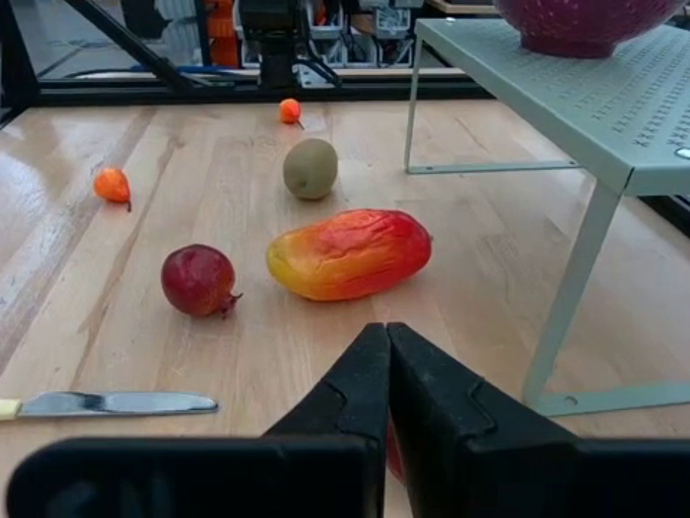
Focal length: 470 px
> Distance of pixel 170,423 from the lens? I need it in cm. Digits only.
25.7
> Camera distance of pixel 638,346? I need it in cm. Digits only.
31.4
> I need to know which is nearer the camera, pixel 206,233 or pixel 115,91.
pixel 206,233
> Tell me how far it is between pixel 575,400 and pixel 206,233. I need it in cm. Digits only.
31.2
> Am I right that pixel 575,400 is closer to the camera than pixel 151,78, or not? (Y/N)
Y.
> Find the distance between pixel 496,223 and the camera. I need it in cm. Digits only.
43.5
